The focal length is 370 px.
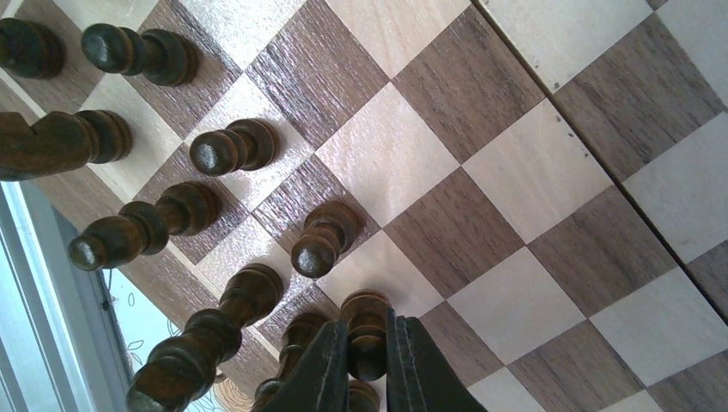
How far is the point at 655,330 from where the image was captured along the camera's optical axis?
109mm

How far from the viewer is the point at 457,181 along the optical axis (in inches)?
4.15

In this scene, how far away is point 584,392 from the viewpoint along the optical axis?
0.12 meters

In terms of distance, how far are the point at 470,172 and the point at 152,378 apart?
91mm

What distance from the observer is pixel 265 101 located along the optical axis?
4.26 inches

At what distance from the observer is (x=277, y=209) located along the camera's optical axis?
4.62 inches

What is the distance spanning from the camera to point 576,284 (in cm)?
10.8

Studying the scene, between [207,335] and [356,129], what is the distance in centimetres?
6.7

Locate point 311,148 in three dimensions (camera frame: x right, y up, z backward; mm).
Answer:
(-16, 18, -110)

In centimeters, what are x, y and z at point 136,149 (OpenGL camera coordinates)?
(-7.5, 1.9, -11.9)

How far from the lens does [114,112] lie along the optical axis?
116 mm

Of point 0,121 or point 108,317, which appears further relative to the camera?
point 108,317

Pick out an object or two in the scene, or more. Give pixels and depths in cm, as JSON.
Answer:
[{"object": "dark pawn", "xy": [367, 330], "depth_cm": 8.3}]

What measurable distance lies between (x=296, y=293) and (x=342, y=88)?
6.8 cm

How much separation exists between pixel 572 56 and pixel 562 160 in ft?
0.09

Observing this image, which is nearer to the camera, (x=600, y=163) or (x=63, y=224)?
(x=600, y=163)

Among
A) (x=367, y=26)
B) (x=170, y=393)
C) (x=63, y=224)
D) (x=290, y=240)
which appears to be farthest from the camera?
(x=63, y=224)

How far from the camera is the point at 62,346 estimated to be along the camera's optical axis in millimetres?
175
